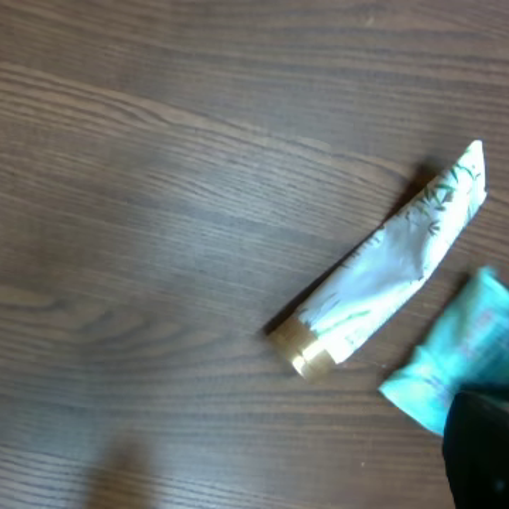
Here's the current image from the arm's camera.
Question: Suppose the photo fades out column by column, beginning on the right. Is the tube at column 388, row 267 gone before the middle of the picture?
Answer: Yes

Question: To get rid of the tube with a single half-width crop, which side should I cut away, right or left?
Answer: Right

